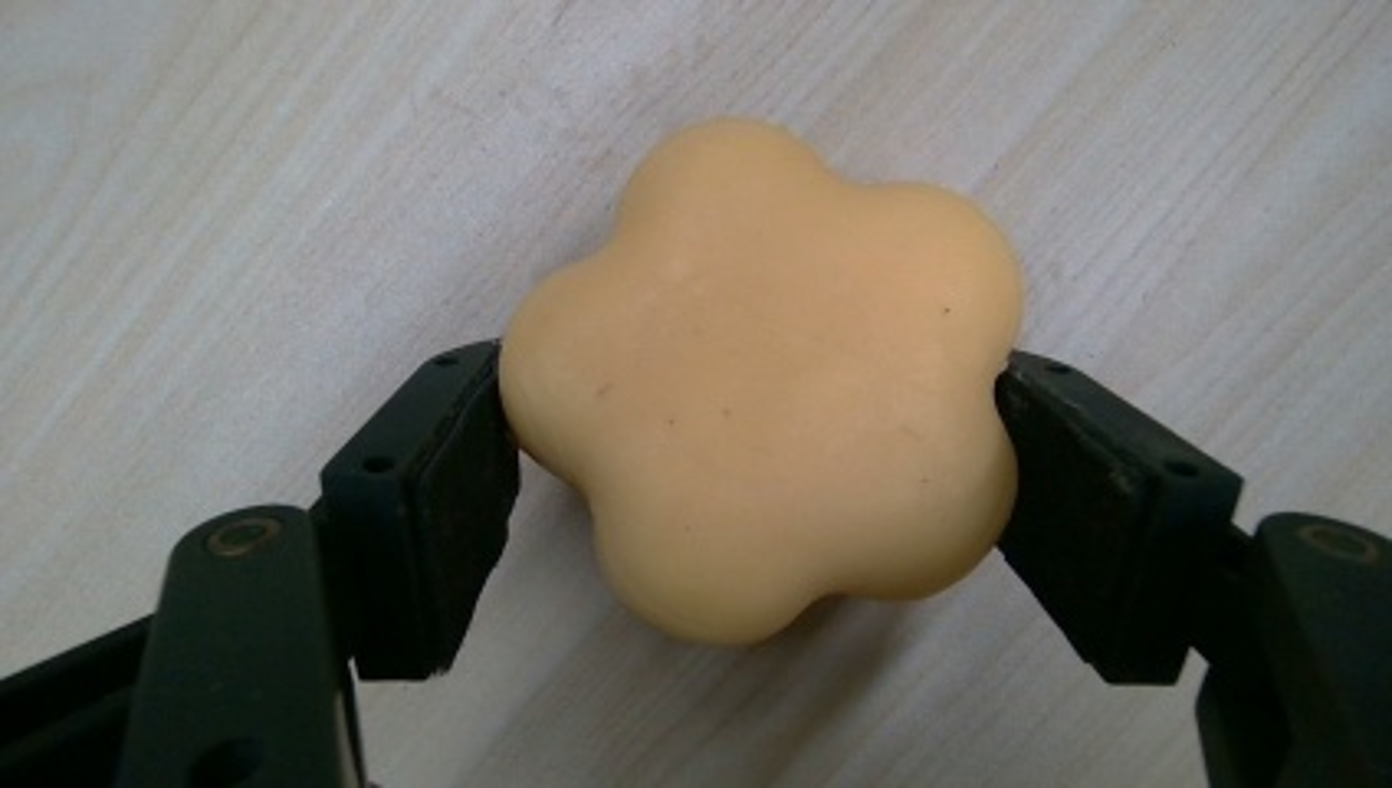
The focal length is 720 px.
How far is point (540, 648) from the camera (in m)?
0.119
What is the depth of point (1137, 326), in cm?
11.9
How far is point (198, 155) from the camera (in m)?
0.121
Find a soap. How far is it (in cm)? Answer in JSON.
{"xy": [750, 366], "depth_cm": 8.0}
